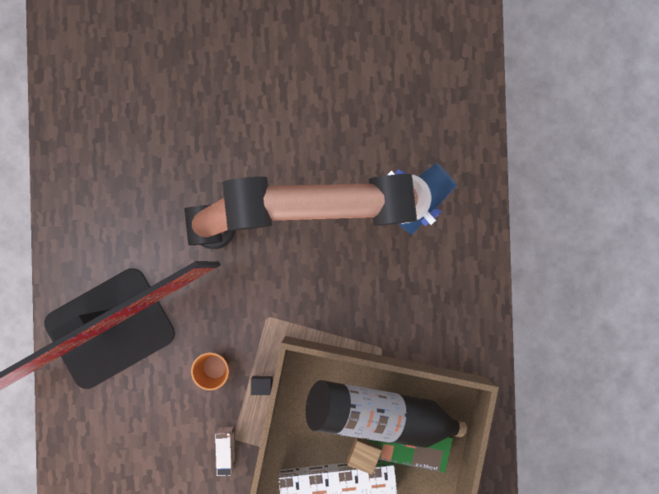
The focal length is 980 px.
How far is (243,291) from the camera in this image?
1.932 meters

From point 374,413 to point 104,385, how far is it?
57.4 centimetres

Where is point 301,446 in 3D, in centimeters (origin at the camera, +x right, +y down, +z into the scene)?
(-5.6, 39.3, 192.3)

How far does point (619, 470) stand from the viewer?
2.711m

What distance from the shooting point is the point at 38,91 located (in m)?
1.939

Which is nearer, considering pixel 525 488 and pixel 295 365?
pixel 295 365

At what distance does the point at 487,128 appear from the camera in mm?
1939

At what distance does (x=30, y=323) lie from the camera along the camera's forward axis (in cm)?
271.7

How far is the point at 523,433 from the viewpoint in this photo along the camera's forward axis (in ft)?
8.899

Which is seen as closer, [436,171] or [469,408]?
[436,171]

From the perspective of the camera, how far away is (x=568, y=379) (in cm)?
271.5

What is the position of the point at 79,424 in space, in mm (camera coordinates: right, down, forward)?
(-493, 350, 1927)

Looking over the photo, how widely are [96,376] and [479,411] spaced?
0.745m

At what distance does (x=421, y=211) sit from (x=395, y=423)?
44.4cm

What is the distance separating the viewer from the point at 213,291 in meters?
1.932

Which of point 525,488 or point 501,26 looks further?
point 525,488

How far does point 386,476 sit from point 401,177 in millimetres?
715

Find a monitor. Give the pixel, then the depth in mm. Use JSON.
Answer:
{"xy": [115, 340], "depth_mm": 1920}

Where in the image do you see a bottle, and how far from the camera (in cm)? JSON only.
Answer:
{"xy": [378, 415], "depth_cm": 169.5}
